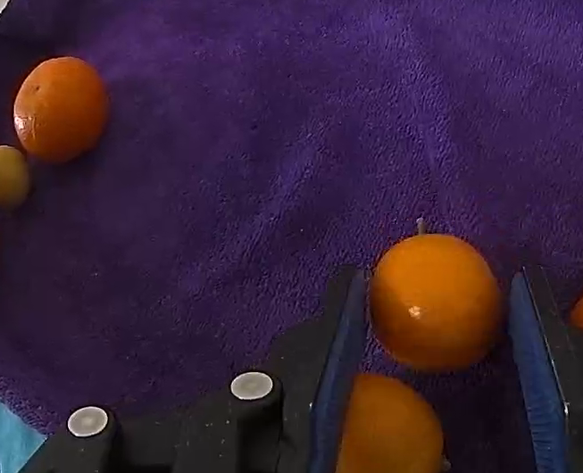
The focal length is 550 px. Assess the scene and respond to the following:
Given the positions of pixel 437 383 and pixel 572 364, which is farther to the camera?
pixel 437 383

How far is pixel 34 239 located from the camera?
0.197 metres

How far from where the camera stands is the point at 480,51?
170 millimetres

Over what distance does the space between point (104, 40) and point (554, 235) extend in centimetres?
21.2

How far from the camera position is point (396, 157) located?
0.161m

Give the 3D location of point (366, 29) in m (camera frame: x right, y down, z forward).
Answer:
(0.026, -0.075, 0.190)

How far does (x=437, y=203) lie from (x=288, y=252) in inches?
1.76

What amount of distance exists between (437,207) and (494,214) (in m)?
0.016

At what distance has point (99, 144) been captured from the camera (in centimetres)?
20.7

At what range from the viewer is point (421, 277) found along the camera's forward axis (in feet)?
0.381

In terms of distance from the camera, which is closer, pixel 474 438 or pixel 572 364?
pixel 572 364

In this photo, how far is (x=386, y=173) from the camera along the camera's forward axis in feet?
0.524

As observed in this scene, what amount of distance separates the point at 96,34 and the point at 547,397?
245 millimetres

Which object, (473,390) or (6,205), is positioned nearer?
(473,390)

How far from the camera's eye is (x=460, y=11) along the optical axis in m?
0.181

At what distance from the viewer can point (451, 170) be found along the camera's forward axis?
0.499 ft

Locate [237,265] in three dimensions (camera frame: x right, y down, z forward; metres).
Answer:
(-0.016, 0.009, 0.163)

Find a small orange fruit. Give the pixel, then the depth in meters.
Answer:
[437,301], 0.113 meters
